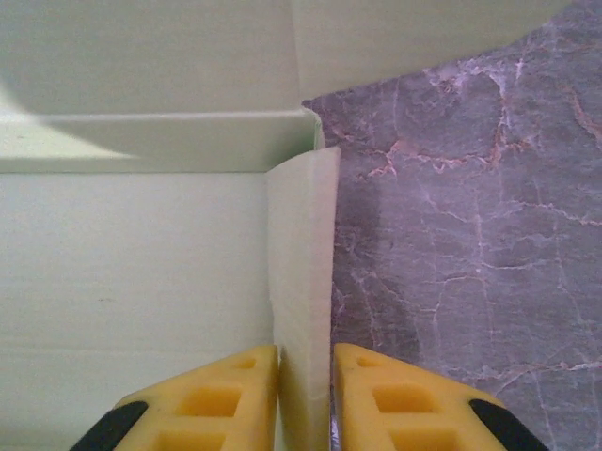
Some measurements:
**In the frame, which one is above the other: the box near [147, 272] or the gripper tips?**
the box near [147, 272]

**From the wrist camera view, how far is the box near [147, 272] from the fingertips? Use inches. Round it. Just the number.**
2

